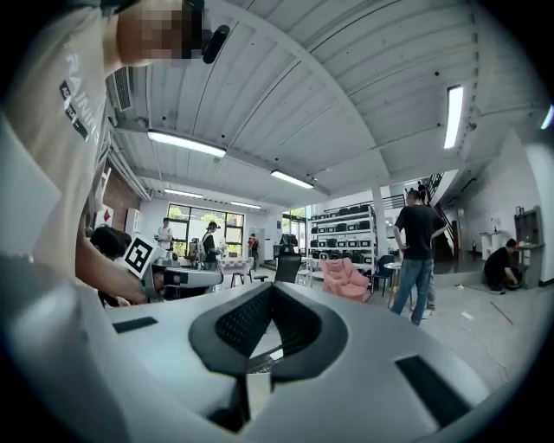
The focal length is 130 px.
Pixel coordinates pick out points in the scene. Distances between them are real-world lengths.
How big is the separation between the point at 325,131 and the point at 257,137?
3.731 ft

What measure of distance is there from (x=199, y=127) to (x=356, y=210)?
3906mm

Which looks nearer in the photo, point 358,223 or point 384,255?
point 384,255

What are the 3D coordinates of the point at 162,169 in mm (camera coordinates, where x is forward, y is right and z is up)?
(2740, -3031, 1311)

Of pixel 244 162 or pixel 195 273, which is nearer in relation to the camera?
pixel 195 273

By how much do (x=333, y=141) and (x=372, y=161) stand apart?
3.893 ft

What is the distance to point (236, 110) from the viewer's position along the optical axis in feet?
4.910

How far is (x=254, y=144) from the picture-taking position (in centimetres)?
221.0

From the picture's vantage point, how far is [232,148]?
7.530 feet

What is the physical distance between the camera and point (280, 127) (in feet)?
5.999

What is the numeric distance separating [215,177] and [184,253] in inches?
141.34

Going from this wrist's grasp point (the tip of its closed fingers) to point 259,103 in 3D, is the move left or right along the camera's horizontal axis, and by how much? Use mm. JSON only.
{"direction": "left", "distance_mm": 201}

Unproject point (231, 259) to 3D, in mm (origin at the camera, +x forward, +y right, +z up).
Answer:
(2640, -931, -882)

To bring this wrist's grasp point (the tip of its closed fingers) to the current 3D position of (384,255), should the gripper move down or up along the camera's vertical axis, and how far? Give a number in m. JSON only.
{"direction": "down", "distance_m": 0.836}

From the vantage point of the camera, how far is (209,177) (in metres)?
3.399

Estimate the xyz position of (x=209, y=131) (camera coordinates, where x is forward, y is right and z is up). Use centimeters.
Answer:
(184.4, -110.5, 145.8)

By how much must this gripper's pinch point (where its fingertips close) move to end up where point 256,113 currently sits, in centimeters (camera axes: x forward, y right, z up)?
(146.8, -25.8, 155.0)

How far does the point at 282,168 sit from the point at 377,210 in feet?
9.089

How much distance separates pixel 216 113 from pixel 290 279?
2.626 meters

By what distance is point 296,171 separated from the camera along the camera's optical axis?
3.132 m

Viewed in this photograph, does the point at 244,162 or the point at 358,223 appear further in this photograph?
the point at 358,223

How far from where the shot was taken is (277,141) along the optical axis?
214.1cm

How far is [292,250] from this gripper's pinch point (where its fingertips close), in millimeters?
1990

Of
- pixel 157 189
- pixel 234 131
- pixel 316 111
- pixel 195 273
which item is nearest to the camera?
pixel 195 273

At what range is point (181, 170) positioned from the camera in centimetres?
293.6

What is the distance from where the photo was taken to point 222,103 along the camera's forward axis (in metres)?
1.358

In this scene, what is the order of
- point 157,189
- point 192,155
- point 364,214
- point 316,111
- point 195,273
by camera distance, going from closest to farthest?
point 195,273 < point 316,111 < point 192,155 < point 364,214 < point 157,189
